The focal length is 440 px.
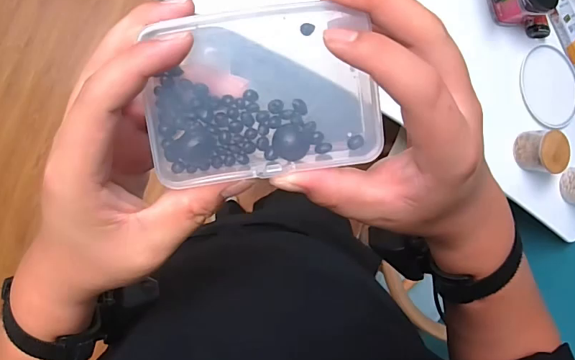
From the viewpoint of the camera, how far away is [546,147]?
79.5 cm

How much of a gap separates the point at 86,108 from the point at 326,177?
110 mm

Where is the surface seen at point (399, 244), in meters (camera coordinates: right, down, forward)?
(0.082, 0.045, 0.312)

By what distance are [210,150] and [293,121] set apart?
0.042 meters

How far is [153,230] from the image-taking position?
7.85 inches

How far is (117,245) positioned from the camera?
7.70 inches

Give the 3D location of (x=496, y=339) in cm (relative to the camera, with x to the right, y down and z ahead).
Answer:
(16.6, 11.8, 30.1)

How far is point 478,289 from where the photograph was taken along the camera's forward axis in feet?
0.936

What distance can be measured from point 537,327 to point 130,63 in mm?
359

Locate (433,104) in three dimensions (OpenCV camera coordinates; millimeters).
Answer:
(58, -30, 167)

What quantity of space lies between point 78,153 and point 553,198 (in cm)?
104.9

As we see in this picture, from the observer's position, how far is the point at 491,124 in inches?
34.35

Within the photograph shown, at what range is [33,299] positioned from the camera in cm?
22.4

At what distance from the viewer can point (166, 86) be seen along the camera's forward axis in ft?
0.656

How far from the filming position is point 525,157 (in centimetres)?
87.7

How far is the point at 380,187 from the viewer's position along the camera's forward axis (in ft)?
0.698
